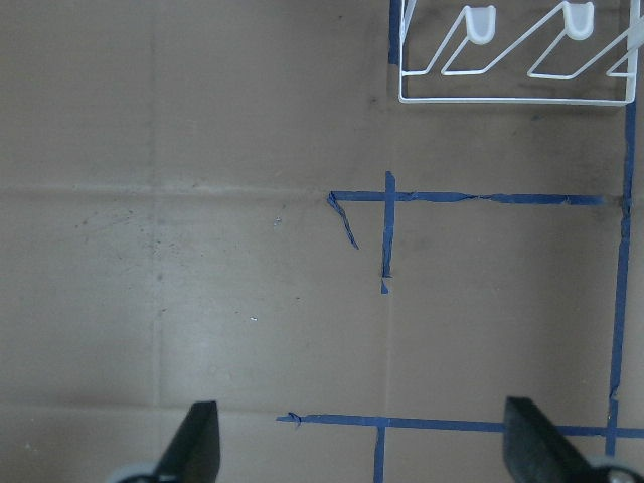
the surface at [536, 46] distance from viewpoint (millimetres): 469
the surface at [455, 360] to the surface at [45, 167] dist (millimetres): 489
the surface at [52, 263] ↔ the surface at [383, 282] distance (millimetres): 364
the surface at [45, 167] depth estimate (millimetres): 510
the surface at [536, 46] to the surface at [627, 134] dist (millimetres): 127
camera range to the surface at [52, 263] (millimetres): 516
